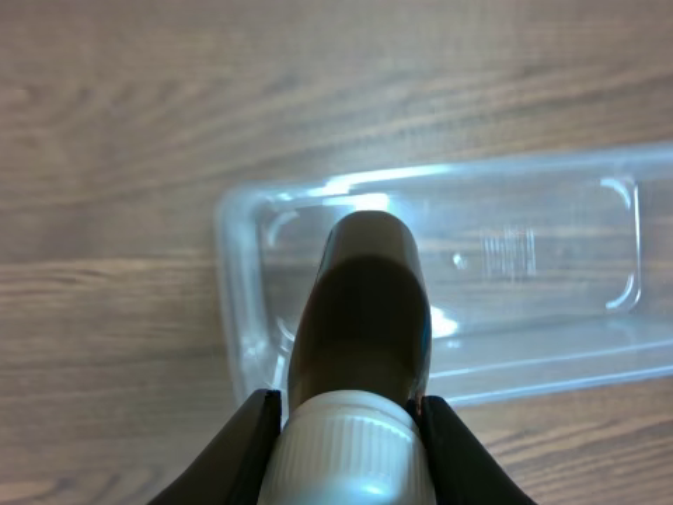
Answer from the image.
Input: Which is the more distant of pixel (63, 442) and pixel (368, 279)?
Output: pixel (63, 442)
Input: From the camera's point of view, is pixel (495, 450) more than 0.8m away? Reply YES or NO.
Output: NO
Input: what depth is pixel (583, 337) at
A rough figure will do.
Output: 0.36m
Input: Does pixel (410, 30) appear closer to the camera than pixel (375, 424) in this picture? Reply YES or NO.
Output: NO
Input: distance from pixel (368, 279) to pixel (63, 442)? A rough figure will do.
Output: 0.34m
